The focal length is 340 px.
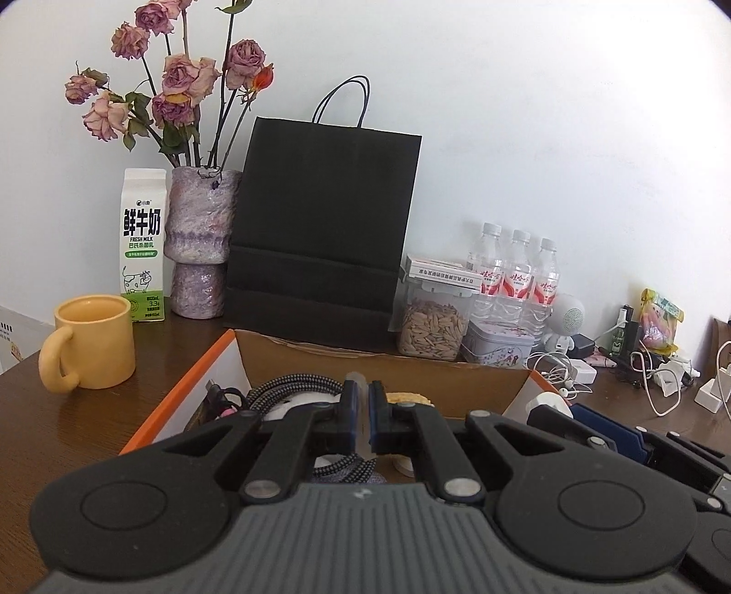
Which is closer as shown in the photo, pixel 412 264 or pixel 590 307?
pixel 412 264

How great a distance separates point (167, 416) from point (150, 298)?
347 millimetres

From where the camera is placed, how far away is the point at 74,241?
56.4 centimetres

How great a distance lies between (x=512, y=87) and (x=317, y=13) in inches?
15.86

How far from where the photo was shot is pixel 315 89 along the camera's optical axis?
0.515 metres

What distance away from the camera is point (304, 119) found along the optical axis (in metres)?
0.527

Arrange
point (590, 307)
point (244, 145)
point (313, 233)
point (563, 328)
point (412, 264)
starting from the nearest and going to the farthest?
point (412, 264) < point (313, 233) < point (244, 145) < point (563, 328) < point (590, 307)

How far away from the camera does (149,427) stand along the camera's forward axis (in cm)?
15.9

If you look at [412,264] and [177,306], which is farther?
[177,306]

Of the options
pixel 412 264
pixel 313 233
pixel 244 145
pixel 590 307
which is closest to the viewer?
pixel 412 264

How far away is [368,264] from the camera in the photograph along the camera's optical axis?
486 millimetres

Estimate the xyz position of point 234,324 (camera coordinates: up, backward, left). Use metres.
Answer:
(-0.030, -0.507, 0.202)

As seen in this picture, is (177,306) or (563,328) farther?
(563,328)

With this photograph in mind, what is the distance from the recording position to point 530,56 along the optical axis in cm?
49.4

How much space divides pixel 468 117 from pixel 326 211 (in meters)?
0.327

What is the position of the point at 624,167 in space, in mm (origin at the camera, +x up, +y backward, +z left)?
(310, -552, -586)

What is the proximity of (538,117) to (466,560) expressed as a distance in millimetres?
717

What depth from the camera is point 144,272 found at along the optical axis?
433 millimetres

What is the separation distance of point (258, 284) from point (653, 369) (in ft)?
2.662

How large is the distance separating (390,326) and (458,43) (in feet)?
1.822

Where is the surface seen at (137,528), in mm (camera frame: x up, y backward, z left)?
(-38, -39, 39)

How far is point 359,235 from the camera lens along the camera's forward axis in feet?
1.564

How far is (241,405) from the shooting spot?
19.7 centimetres
